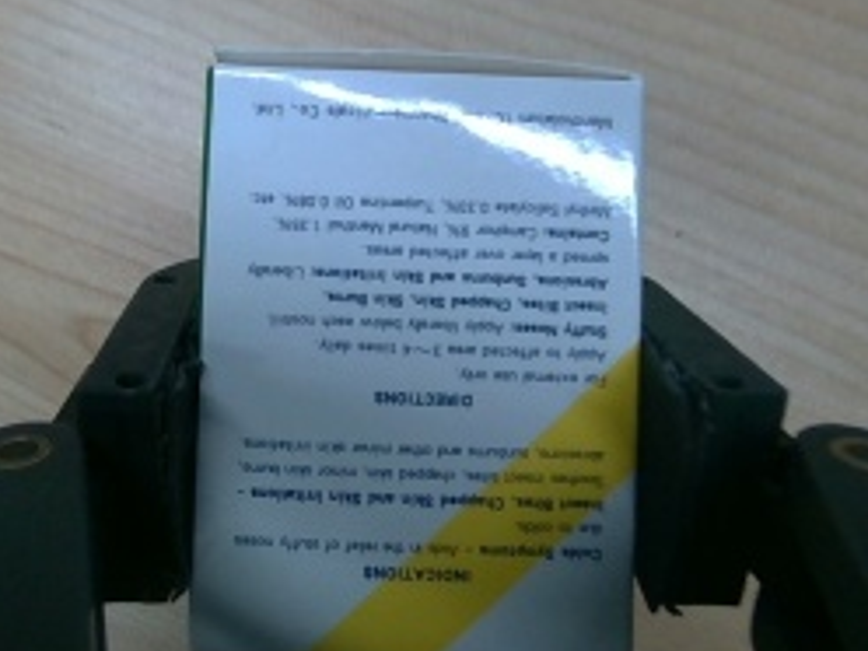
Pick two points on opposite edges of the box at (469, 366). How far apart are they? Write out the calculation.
Real span ~ 4.6 cm
Opposite edges: (206, 358), (636, 372)
Span in the image = sqrt((636 - 206)**2 + (372 - 358)**2) = 430 px
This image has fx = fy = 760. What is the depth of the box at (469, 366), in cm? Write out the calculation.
Depth = focal length * real span / span in the image = 760 * 4.6 / 430 = 8.1 cm
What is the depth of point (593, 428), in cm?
8.1
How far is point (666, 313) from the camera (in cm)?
8.6
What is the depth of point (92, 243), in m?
0.148
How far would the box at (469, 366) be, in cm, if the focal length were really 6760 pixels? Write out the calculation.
Depth = focal length * real span / span in the image = 6760 * 4.6 / 430 = 72.3 cm
